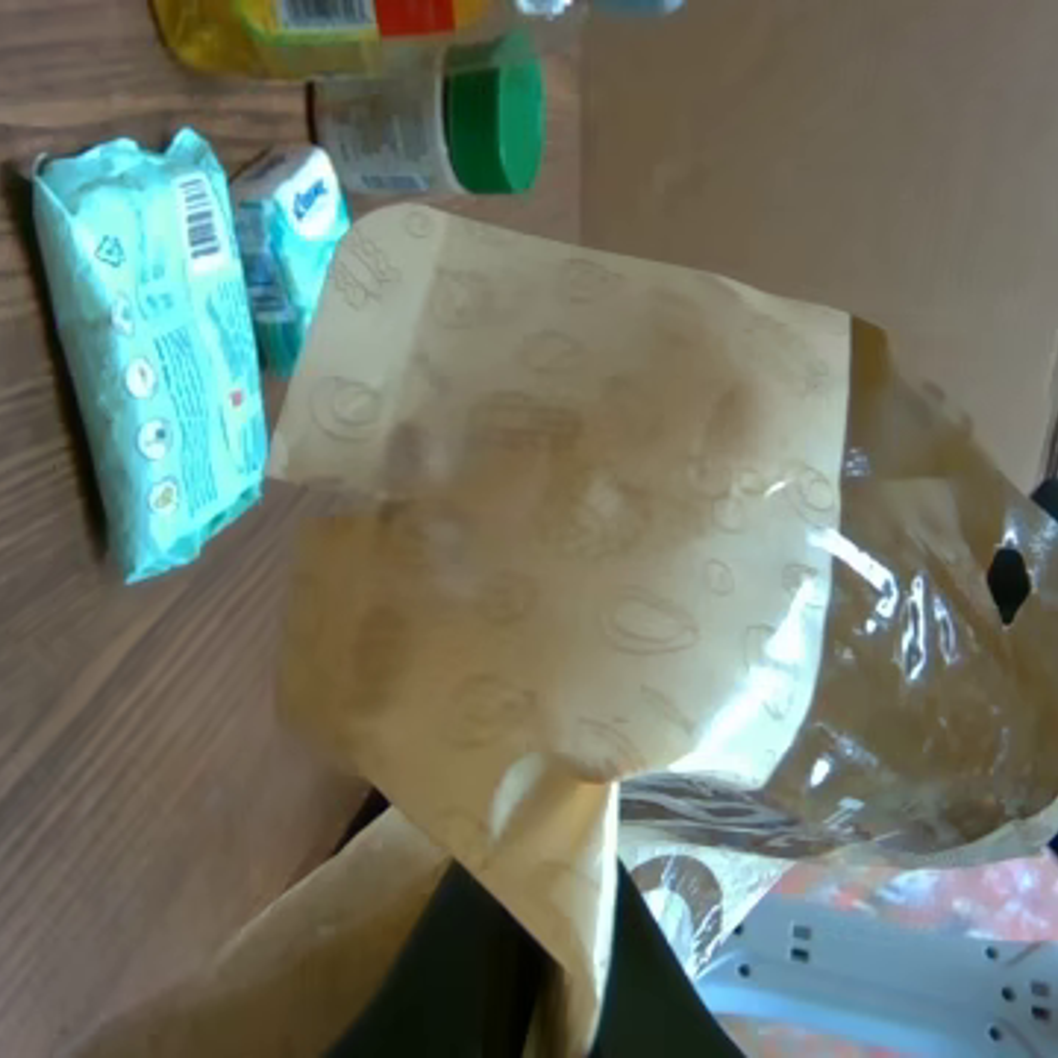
From the image, estimate how long the snack packet @ <142, 254> really is.
Looks like 12.5cm.
What's farther from the viewpoint: the lid @ <495, 92> or the snack packet @ <142, 254>?
That would be the lid.
